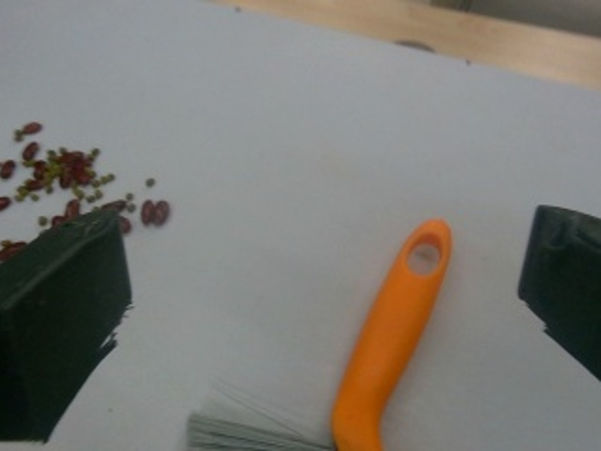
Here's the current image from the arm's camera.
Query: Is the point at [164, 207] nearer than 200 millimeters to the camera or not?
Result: nope
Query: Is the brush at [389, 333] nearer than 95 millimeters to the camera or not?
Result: nope
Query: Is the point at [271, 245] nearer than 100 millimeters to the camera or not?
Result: nope
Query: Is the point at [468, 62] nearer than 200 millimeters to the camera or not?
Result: nope
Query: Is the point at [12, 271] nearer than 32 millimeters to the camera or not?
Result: nope
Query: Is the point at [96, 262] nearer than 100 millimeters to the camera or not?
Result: yep
